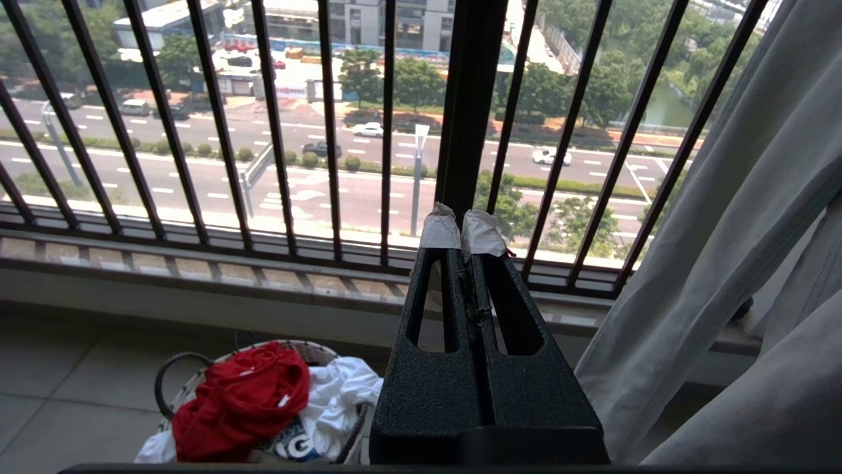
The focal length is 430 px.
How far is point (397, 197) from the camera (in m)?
1.089
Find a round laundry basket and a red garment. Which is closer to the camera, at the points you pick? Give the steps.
Round laundry basket: pixel (317, 354), depth ~ 94.1 cm
Red garment: pixel (232, 417), depth ~ 72.3 cm
Compare the depths: 72.3 < 94.1
Closer: red garment
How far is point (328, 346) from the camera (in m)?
1.289
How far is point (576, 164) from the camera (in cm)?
96.6
